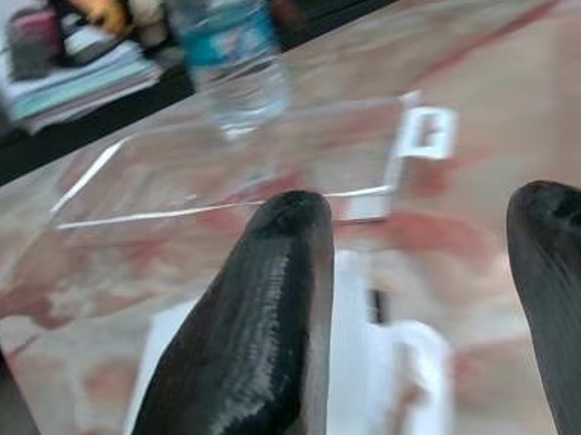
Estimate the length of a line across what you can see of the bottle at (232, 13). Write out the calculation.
Actual span ~ 5.1 cm
Edges: (176, 33), (264, 3)
Span in pixels = sqrt((264 - 176)**2 + (33 - 3)**2) = 93 px
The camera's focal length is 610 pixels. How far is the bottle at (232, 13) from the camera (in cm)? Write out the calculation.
Distance = focal length * actual span / span in pixels = 610 * 5.1 / 93 = 33.5 cm
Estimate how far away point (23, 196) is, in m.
0.380
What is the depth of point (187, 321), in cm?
6.6
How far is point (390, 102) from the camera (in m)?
0.348
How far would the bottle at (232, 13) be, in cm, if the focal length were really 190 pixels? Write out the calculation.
Distance = focal length * actual span / span in pixels = 190 * 5.1 / 93 = 10.4 cm
